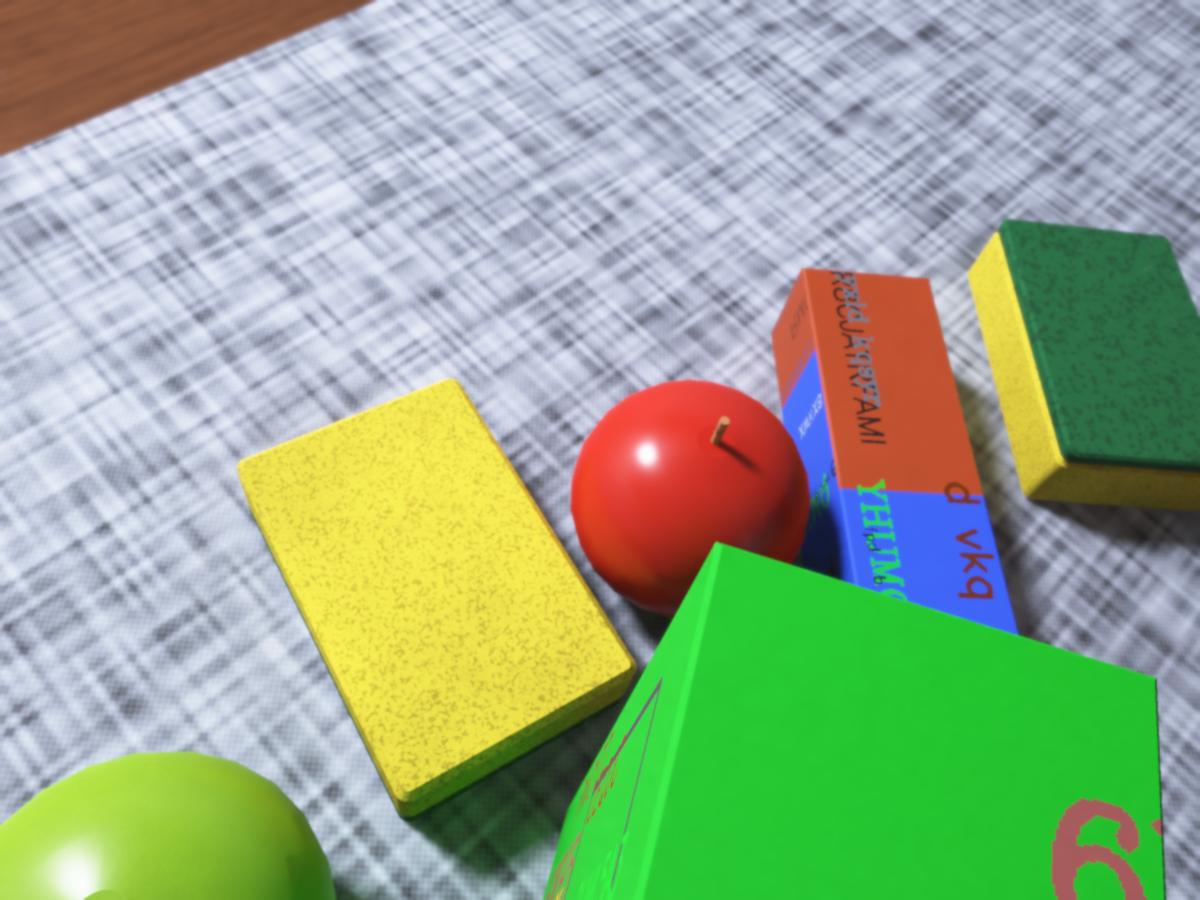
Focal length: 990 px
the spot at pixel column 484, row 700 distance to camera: 25 centimetres
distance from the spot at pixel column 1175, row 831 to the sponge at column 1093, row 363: 15 centimetres
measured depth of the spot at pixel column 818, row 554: 31 centimetres
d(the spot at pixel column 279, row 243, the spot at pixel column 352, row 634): 17 centimetres
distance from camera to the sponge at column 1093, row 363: 34 centimetres
